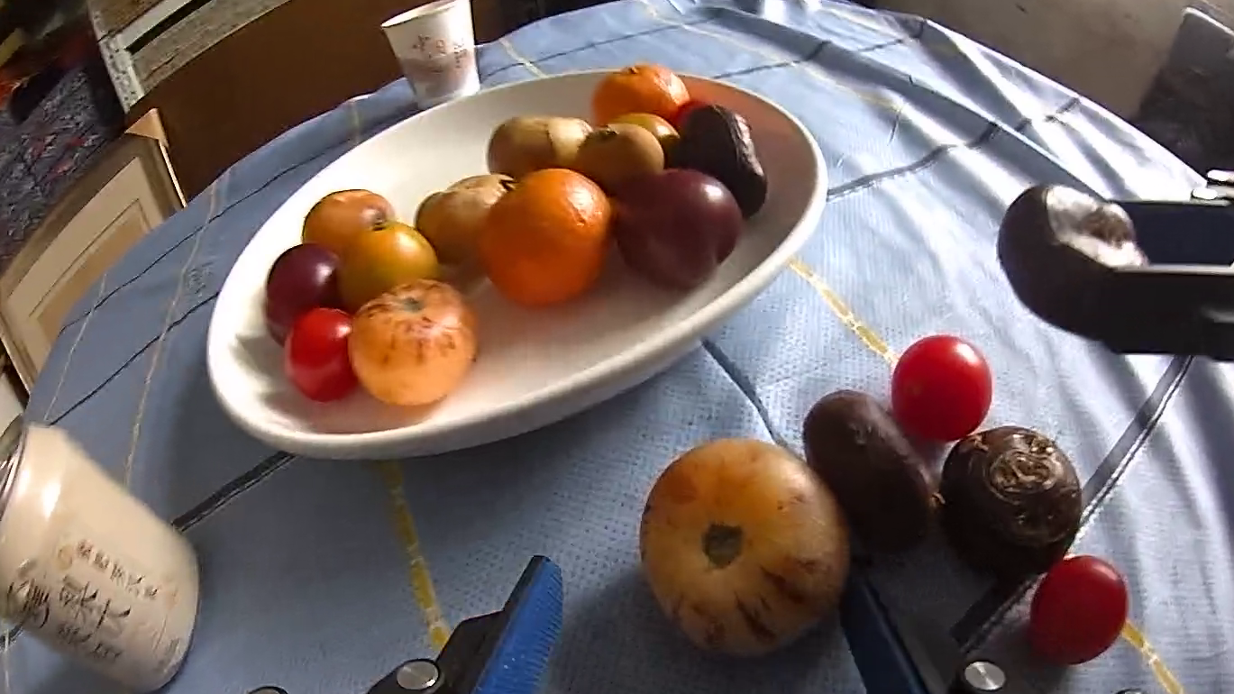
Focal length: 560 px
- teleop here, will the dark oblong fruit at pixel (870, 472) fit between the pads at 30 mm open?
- yes
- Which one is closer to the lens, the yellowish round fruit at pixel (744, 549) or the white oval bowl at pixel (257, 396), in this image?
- the yellowish round fruit
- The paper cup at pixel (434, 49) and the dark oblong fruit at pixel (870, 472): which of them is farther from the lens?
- the paper cup
